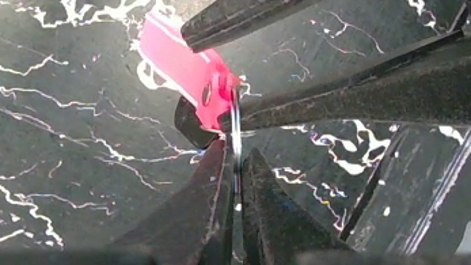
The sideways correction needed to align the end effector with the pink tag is 11 mm left.
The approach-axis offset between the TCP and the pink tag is 26 mm.
